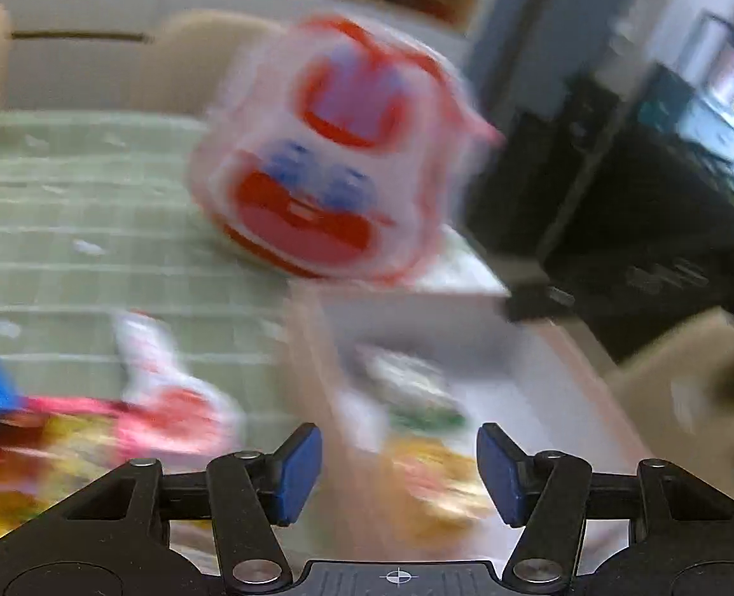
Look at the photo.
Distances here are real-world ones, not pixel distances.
The distance separating point (301, 15) and point (652, 150) is roughly 1.61 meters.
From point (30, 152) to point (397, 394) it is 0.47 meters.
Of the two, point (516, 132) and point (652, 150), the farther is point (516, 132).
Of point (397, 394) and point (122, 204), the camera is farther from point (122, 204).
Straight-line distance, point (677, 527) to point (122, 204): 0.47 meters.
Comparing point (677, 527) and point (30, 152), the smaller distance from the camera belongs to point (677, 527).
The depth of point (301, 15) is 1.09 meters.
